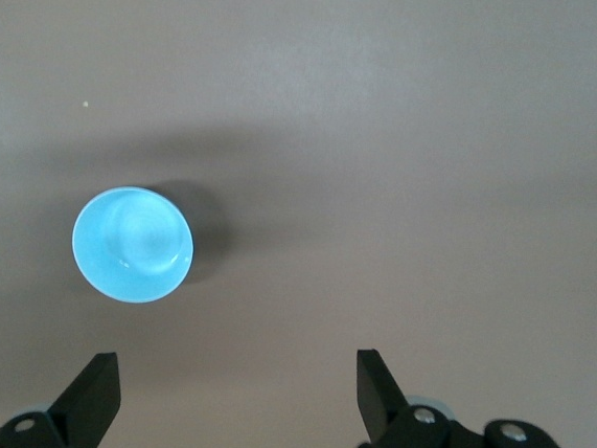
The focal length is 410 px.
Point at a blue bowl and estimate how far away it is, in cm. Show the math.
Location: (134, 245)
Edge pixels: (77, 217), (188, 272)
Apparent size = sqrt((188 - 77)^2 + (272 - 217)^2) = 124 px
Actual size: about 12.2 cm
Depth = focal length * actual size / apparent size = 410 * 12.2 / 124 = 40.3 cm
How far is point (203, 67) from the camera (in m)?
0.408
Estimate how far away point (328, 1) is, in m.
0.396
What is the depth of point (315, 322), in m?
0.477
